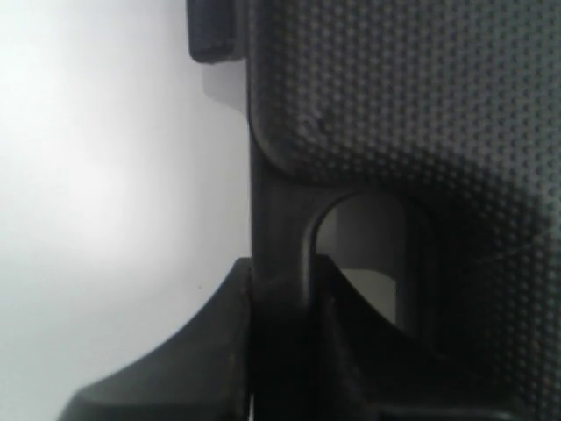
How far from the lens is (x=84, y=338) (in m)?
0.13

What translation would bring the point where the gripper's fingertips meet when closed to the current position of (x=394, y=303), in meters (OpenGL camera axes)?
(0.032, -0.001, -0.007)

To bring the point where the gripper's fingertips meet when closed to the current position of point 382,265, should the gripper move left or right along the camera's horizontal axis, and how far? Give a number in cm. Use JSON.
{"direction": "right", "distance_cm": 2.8}

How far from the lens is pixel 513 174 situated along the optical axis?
0.211 feet

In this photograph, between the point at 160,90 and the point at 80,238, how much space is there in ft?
0.17

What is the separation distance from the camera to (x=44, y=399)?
0.14 metres

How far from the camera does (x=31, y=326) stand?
134mm

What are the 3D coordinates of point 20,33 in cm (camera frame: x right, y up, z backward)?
(-7.5, 4.5, -12.6)

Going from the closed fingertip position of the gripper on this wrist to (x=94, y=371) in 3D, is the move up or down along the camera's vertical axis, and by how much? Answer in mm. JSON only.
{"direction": "down", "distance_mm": 24}

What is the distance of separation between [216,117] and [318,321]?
65 millimetres

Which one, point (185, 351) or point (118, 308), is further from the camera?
point (118, 308)

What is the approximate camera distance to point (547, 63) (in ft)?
0.21

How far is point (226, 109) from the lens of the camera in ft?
0.41

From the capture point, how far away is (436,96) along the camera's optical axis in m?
0.06

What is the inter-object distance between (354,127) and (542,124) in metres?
0.03

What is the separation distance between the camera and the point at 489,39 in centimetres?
6.3

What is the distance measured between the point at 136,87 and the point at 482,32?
9.5 centimetres

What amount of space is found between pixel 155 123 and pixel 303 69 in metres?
0.07

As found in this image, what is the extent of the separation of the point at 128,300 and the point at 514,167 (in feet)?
0.36

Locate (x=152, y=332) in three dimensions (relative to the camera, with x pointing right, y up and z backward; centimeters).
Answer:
(-3.8, -4.3, -13.2)

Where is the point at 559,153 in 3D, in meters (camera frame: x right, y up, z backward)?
(0.042, 0.006, -0.065)

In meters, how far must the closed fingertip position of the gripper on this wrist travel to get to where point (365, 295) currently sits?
0.03

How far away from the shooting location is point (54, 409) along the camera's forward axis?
5.35 inches

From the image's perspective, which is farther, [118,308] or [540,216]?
[118,308]

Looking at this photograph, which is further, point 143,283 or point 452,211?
point 143,283
